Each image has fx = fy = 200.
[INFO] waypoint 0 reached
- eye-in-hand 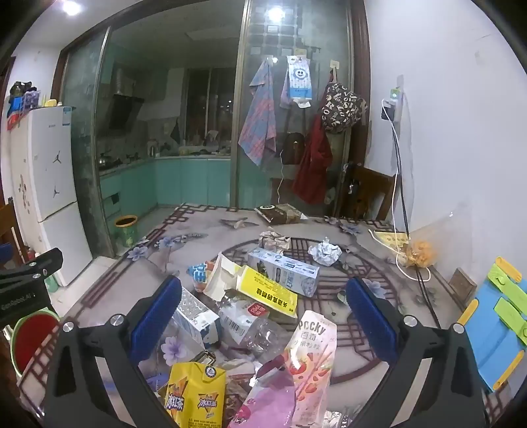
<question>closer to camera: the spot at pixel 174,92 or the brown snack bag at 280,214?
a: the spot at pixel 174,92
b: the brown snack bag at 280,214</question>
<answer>b</answer>
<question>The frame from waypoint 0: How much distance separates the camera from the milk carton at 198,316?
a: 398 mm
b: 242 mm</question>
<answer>b</answer>
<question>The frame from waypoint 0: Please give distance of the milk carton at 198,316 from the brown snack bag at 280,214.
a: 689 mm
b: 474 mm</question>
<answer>b</answer>
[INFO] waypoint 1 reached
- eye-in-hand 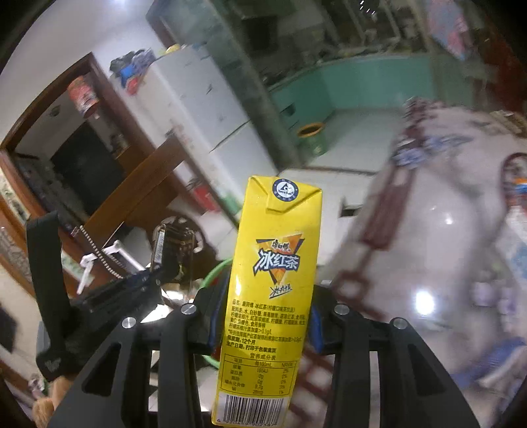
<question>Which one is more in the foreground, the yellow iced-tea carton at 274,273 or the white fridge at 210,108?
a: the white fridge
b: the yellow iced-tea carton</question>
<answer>b</answer>
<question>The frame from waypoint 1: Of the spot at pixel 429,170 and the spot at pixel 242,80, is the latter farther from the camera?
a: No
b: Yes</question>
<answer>b</answer>
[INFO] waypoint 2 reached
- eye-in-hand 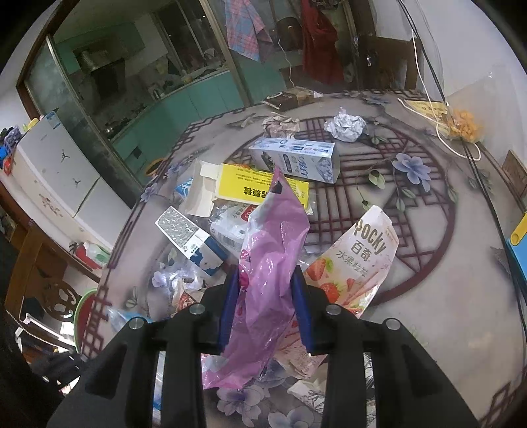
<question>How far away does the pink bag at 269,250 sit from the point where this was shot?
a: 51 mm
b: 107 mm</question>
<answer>b</answer>
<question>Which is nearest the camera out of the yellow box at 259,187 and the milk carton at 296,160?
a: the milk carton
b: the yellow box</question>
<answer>b</answer>
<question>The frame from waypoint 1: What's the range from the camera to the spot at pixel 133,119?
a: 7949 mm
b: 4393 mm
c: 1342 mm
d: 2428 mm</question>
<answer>c</answer>
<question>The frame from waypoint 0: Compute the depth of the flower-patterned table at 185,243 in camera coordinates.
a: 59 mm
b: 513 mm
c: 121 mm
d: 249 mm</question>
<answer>b</answer>
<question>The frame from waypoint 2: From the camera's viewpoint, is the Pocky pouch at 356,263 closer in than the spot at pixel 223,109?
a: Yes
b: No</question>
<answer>a</answer>
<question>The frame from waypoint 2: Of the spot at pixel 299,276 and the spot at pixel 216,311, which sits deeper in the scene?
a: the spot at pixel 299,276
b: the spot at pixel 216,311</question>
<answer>a</answer>
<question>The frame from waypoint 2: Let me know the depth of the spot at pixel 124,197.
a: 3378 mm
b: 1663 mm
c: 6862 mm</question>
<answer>b</answer>
